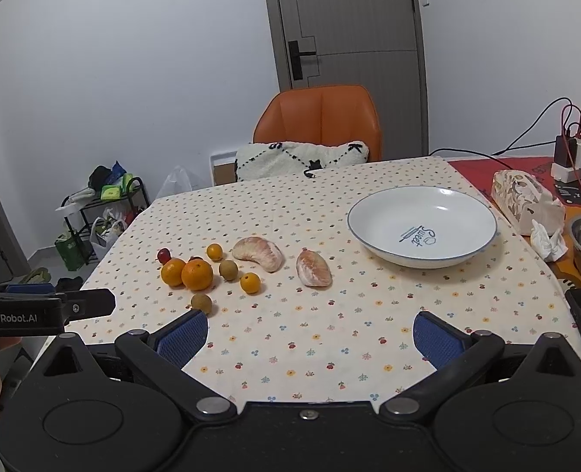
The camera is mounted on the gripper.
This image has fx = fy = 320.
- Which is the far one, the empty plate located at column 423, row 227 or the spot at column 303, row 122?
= spot at column 303, row 122
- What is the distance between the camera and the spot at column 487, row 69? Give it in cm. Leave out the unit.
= 103.8
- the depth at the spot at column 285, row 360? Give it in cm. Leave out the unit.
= 29.8
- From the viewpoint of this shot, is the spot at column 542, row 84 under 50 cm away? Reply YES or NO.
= NO
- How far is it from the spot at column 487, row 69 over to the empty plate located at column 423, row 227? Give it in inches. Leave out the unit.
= 43.2
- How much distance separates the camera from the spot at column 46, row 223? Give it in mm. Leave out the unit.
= 2171
